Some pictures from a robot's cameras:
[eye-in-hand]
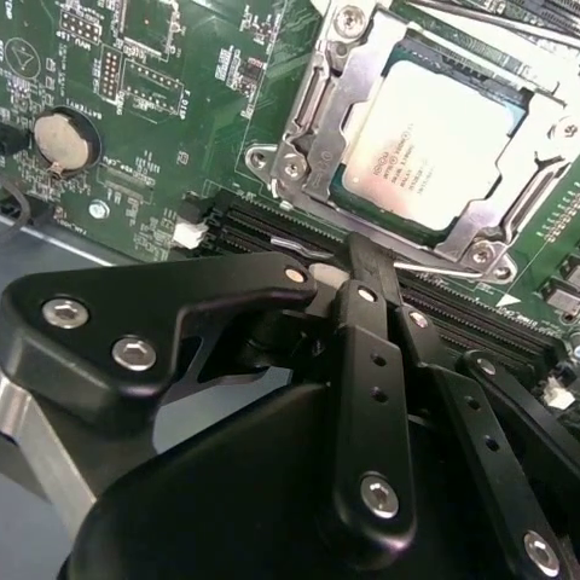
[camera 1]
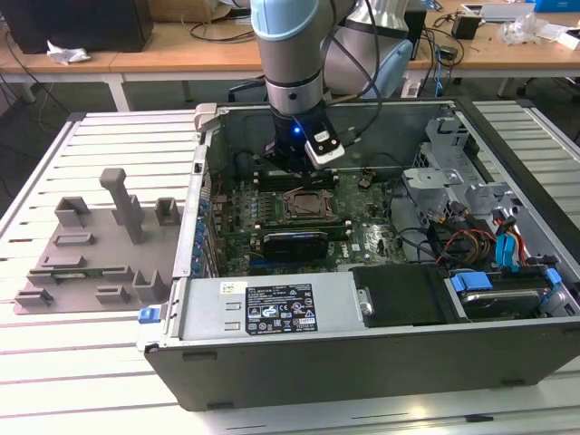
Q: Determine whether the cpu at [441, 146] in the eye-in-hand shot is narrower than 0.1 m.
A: yep
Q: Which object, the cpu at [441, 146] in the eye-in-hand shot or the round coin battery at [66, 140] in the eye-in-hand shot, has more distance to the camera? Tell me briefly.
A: The round coin battery is more distant.
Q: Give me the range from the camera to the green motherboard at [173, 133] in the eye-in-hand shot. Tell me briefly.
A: 0.17 m or so.
